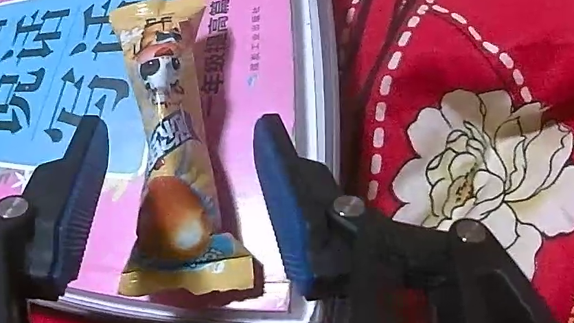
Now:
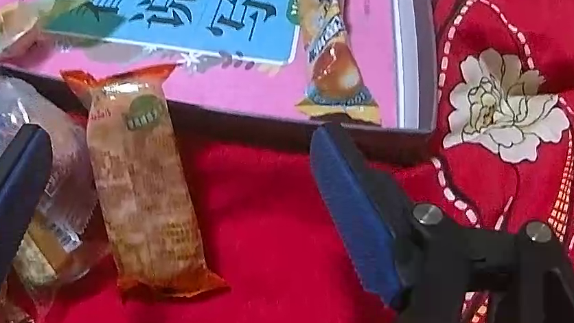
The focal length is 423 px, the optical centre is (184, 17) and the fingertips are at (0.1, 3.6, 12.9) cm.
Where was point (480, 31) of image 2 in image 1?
[436, 66]
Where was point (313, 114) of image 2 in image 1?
[138, 293]
